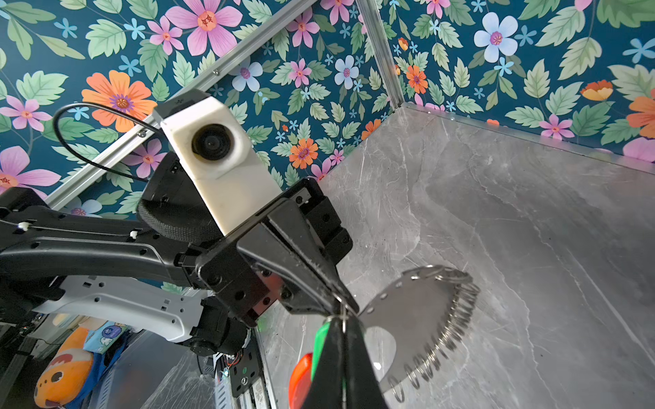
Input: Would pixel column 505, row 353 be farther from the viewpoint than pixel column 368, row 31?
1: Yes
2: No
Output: 2
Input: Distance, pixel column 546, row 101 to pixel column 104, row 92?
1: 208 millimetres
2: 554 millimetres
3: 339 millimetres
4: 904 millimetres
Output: 4
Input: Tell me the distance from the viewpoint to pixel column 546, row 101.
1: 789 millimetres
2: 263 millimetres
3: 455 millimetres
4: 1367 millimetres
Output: 3
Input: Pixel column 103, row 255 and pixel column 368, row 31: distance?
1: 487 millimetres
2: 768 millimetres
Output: 2
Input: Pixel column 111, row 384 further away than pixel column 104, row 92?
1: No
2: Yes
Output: 2
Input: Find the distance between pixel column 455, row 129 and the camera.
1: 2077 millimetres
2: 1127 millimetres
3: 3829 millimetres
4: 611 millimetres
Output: 4
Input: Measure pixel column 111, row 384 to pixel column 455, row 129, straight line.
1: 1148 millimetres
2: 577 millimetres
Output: 1
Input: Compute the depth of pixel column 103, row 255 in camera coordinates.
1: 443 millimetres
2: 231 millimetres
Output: 2
